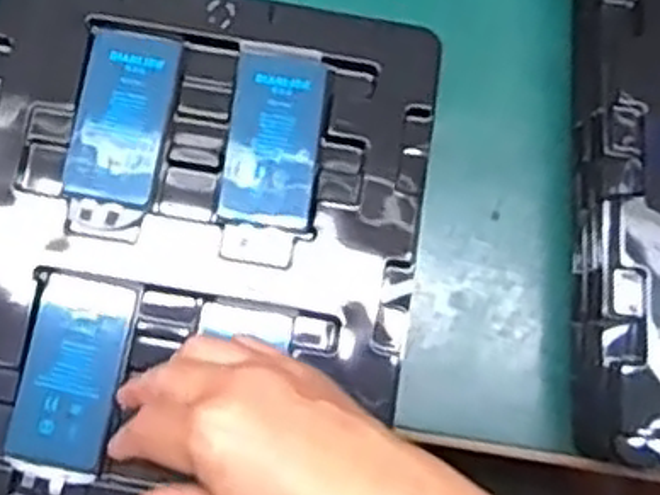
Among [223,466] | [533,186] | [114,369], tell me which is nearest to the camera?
[223,466]

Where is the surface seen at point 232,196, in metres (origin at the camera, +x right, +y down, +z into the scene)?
(-0.047, -0.025, 0.468)

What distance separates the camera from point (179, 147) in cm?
46.9

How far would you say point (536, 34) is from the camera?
1.686ft

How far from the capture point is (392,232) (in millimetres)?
470

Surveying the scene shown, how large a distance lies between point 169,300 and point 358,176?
108mm

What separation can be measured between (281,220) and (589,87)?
165 mm

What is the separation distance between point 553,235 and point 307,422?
19.7 centimetres

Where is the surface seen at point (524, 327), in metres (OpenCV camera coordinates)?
(0.094, 0.038, 0.494)

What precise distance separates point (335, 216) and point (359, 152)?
34mm

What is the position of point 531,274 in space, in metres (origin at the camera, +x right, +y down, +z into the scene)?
(0.100, 0.013, 0.505)

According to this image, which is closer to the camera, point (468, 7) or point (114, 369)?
point (114, 369)

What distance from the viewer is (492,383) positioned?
492mm

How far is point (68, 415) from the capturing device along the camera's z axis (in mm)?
447

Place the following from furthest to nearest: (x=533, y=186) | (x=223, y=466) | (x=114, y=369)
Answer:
(x=533, y=186), (x=114, y=369), (x=223, y=466)

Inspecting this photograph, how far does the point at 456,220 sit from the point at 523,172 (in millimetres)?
44

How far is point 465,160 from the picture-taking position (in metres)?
0.505

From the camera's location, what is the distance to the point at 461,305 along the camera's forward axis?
49.4 cm

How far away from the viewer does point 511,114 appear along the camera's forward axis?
1.678 feet

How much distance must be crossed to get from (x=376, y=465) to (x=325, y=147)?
0.165 meters

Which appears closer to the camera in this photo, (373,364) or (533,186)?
(373,364)

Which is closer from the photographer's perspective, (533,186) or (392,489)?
(392,489)

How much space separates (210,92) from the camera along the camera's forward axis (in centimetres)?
47.3
